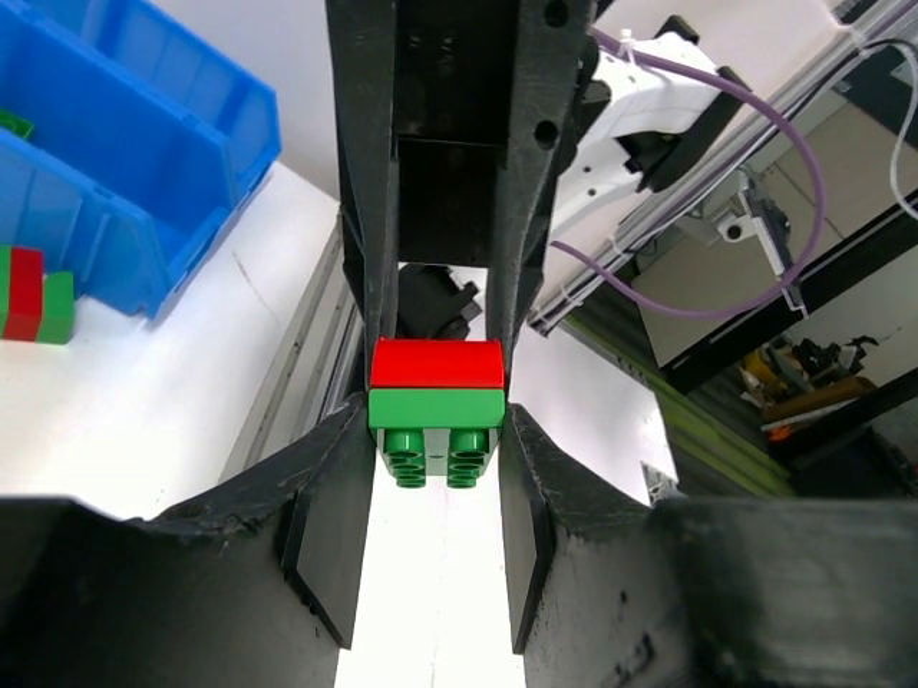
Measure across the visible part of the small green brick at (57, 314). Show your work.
Physical size: about 5.3 cm
Edge pixels: (53, 343), (63, 273)
Size in pixels = sqrt((63 - 53)^2 + (343 - 273)^2) = 71 px
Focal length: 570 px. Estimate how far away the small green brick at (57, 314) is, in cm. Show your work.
Depth = focal length * physical size / size in pixels = 570 * 5.3 / 71 = 42.5 cm
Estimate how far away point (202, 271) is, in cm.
55.4
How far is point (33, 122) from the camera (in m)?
0.497
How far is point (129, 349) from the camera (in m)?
0.455
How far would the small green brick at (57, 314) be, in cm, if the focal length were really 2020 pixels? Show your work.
Depth = focal length * physical size / size in pixels = 2020 * 5.3 / 71 = 150.8 cm
